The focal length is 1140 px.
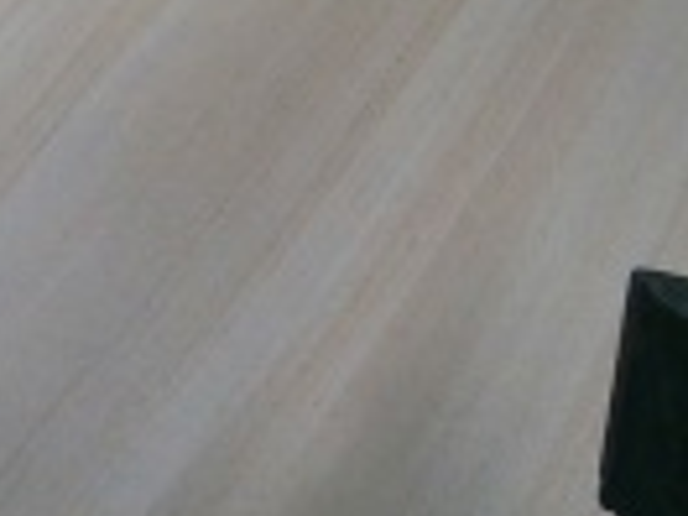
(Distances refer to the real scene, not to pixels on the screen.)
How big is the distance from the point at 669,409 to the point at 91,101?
0.337 ft

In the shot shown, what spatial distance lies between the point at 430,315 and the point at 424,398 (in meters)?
0.01

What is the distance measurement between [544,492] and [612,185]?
0.05m

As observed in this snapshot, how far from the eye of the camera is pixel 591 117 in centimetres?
17.6

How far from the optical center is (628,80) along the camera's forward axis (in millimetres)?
180

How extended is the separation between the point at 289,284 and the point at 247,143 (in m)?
0.02

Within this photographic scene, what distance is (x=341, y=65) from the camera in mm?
176

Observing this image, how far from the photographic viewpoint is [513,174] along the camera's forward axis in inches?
6.69

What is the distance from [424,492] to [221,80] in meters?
0.07

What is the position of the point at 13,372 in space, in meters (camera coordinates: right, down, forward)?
(-0.044, 0.015, 0.147)

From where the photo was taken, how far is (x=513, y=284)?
162mm

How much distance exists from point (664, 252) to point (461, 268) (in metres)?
0.03

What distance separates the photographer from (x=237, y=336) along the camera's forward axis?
0.503 ft

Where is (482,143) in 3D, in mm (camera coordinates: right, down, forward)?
(20, -17, 172)

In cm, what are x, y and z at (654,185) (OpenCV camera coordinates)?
(4.4, -1.0, 17.2)

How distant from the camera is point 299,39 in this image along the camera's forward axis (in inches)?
6.99

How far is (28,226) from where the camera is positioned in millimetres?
157

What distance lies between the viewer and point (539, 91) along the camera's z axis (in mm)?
178
